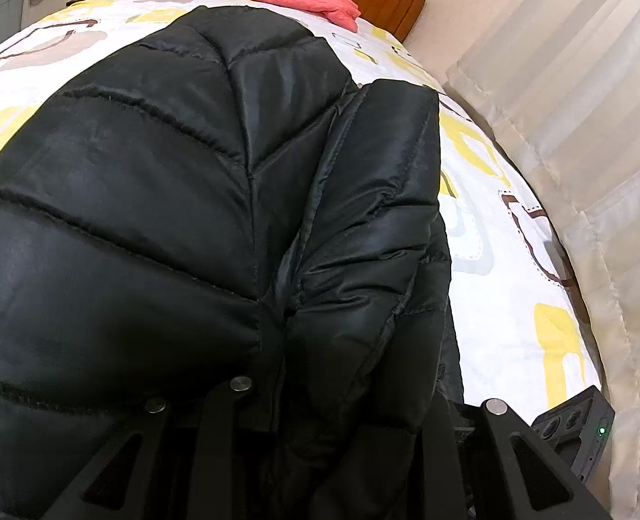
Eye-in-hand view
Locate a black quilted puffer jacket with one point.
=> (152, 221)
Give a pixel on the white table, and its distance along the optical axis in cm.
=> I don't see the white table anywhere in the frame.
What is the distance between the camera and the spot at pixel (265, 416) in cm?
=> About 6.9cm from the camera.
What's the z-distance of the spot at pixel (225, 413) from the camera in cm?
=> About 6.4cm.
